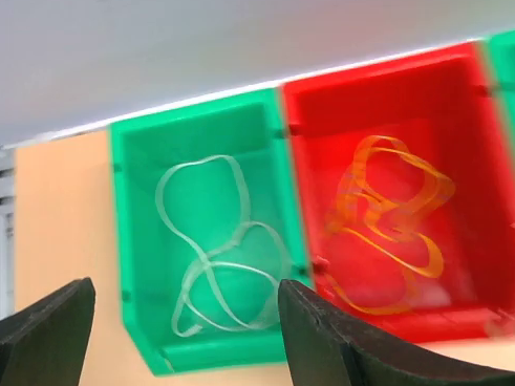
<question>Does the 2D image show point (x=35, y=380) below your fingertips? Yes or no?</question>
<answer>yes</answer>
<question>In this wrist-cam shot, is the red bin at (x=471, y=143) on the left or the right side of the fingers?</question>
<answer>right</answer>
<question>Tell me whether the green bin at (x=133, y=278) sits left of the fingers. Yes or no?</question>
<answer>yes</answer>
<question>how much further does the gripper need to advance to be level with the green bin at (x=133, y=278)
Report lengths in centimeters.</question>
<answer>approx. 7.2 cm</answer>
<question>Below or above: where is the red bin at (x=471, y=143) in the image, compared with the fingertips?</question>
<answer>above</answer>
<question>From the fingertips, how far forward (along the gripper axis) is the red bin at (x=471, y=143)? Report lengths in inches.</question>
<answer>approx. 4.9 in</answer>
